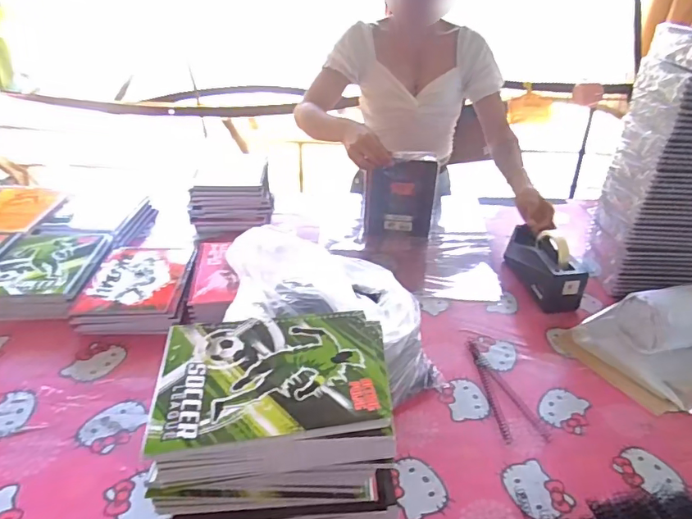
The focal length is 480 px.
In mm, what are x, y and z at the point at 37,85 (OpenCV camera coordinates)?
(-1152, -663, 1921)

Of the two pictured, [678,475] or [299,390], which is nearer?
[299,390]

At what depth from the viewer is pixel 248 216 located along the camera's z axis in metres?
1.13

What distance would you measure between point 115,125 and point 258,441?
1801 millimetres

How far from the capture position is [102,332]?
2.730 ft

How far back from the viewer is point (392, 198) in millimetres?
1124

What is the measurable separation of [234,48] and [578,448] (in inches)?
65.81

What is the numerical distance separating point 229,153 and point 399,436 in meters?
1.44

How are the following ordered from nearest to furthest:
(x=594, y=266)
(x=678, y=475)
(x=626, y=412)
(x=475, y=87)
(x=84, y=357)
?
(x=678, y=475) → (x=626, y=412) → (x=84, y=357) → (x=594, y=266) → (x=475, y=87)

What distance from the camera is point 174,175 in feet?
6.25

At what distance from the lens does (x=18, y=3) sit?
185.7cm

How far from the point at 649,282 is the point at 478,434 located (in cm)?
54.6

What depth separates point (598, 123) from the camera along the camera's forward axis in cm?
181.3

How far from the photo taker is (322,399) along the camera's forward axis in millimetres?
441

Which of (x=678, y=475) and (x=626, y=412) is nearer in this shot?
(x=678, y=475)

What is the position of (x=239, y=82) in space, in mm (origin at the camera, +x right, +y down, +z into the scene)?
(-384, -659, 1802)

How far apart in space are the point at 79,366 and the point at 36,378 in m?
0.05

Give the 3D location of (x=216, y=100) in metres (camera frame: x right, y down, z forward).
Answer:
(-0.465, -0.589, 1.803)

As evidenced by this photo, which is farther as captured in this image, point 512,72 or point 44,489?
point 512,72

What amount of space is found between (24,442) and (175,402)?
0.37 metres

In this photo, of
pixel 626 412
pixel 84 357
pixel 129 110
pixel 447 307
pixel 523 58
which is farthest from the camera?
pixel 523 58

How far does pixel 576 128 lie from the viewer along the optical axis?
1.86 metres

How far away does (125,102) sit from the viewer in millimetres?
1838
